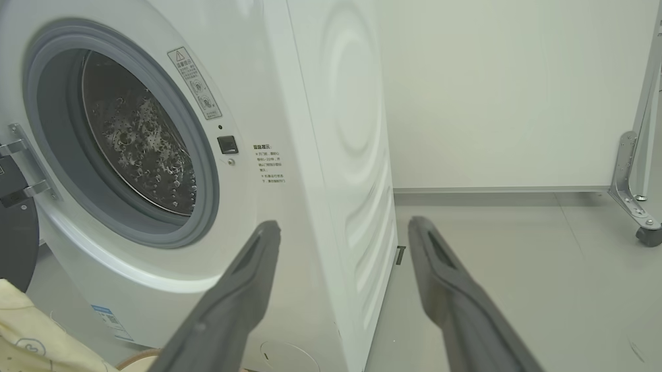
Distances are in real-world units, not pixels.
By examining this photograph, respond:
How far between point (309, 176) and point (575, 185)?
901 mm

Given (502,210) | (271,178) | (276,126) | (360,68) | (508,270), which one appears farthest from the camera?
(502,210)

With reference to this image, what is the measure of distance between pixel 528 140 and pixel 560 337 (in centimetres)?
52.5

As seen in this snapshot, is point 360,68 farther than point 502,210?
No

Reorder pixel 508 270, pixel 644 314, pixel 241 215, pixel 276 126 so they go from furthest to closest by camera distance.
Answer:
pixel 508 270 > pixel 644 314 > pixel 241 215 > pixel 276 126

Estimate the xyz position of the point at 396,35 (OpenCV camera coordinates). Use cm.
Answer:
(17.8, -40.6, 85.7)

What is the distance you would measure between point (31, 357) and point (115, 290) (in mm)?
370

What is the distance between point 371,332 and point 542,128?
711 millimetres

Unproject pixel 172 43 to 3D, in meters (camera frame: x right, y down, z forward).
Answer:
(-0.175, -0.158, 0.361)

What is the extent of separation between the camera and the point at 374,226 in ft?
2.17

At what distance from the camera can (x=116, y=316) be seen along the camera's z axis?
70.2cm

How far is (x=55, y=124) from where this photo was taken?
51.9 centimetres

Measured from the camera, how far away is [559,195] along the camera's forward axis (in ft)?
3.27

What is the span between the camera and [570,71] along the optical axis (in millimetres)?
783

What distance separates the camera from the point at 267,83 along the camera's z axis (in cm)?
32.7

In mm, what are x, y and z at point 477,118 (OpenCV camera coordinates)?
(415, -191, 895)

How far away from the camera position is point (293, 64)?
0.34 meters

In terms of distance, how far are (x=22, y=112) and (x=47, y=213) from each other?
188 mm

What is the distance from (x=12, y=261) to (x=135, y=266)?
0.590 feet

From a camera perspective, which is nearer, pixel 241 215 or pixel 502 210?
pixel 241 215

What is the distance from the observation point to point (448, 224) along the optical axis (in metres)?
0.99

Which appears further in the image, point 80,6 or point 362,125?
point 362,125

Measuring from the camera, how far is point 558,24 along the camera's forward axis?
74.5cm
